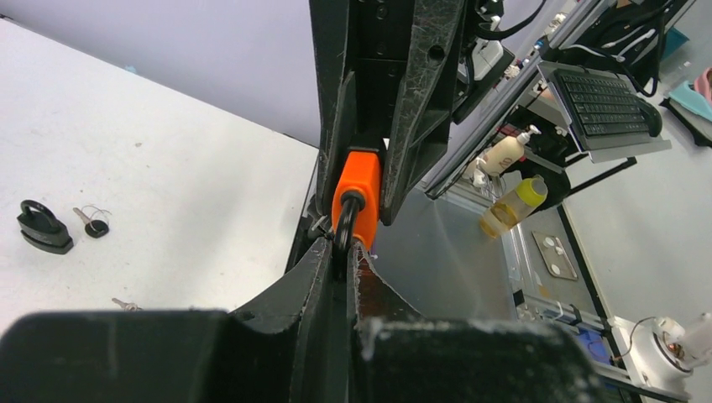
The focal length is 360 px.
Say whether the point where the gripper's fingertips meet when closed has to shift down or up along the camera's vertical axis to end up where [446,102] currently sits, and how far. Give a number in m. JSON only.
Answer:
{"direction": "up", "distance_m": 0.072}

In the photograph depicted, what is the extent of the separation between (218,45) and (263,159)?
25.1cm

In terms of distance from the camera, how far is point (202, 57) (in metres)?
0.762

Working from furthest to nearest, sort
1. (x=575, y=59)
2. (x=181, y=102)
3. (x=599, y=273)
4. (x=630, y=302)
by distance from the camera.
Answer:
(x=599, y=273), (x=630, y=302), (x=181, y=102), (x=575, y=59)

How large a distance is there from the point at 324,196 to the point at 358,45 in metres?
0.084

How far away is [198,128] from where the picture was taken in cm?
72.8

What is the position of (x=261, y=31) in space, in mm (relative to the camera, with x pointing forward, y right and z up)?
(715, -183, 346)

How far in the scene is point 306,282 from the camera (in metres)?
0.096

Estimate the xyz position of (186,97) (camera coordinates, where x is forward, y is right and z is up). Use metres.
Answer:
(0.768, -0.355, 0.230)

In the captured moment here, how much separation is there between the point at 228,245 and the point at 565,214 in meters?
2.785

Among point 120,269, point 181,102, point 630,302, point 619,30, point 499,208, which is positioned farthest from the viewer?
point 630,302

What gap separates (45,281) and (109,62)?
539 mm

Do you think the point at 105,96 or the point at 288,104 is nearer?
the point at 105,96

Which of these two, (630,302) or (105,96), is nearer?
(105,96)

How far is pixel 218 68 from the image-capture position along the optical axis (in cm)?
77.5

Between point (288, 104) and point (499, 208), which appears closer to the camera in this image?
point (288, 104)

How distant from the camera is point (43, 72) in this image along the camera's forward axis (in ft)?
2.151

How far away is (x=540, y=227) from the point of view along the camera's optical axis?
2.521 metres

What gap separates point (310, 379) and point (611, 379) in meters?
0.932

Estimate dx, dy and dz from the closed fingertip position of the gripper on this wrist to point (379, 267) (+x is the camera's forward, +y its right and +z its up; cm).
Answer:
(56.4, 5.6, -10.3)

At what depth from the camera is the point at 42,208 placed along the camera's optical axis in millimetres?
436

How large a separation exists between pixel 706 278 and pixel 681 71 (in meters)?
1.281

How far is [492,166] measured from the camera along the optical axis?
1.127m

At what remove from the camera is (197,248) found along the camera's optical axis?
0.576 meters

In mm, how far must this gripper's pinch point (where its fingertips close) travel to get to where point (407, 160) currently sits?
55

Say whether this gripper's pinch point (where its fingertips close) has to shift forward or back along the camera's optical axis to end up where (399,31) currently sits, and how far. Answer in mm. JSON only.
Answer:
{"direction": "forward", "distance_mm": 35}

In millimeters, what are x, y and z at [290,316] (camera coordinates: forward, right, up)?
(73, -13, -22)
